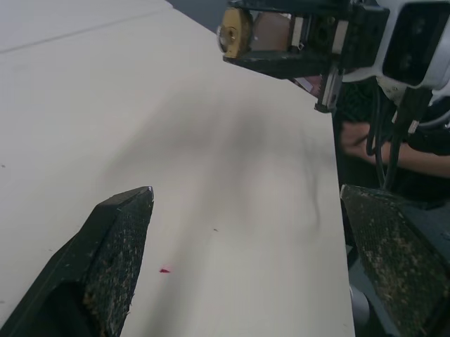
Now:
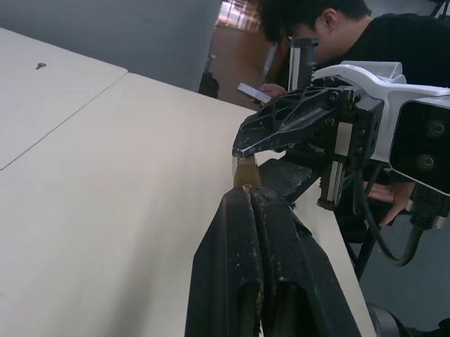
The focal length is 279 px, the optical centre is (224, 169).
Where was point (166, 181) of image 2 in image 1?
[189, 103]
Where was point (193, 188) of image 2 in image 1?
[213, 117]
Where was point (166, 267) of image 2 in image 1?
[173, 168]
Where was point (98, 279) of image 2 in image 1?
[108, 154]
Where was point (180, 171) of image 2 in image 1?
[205, 100]
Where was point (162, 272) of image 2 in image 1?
[168, 170]
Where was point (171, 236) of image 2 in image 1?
[184, 146]
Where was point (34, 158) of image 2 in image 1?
[71, 44]
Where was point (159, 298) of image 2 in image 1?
[160, 188]
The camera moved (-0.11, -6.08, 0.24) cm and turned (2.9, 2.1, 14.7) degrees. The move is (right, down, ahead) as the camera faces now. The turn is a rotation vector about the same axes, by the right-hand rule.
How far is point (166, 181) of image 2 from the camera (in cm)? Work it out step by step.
Match in image 1: (189, 103)
Lens distortion: small
Without the rotation = (189, 103) rotated by (-2.9, -2.1, -14.7) degrees = (165, 129)
Parallax in y = 129 - 181 = -52 px
Pixels from centre = 129 - 169 = -40 px
Depth = (focal length × move down - pixels from centre × move ahead) / parallax = (279 × (-6.08) - (-40) × 0.24) / (-52) = (-1696.32 - (-9.6)) / (-52) = -1686.72 / (-52) = 32.4 cm
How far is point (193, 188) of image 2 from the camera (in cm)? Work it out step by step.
Match in image 1: (213, 117)
Lens distortion: small
Without the rotation = (213, 117) rotated by (-2.9, -2.1, -14.7) degrees = (192, 137)
Parallax in y = 137 - 188 = -51 px
Pixels from centre = 137 - 169 = -32 px
Depth = (focal length × move down - pixels from centre × move ahead) / parallax = (279 × (-6.08) - (-32) × 0.24) / (-51) = (-1696.32 - (-7.68)) / (-51) = -1688.64 / (-51) = 33.1 cm
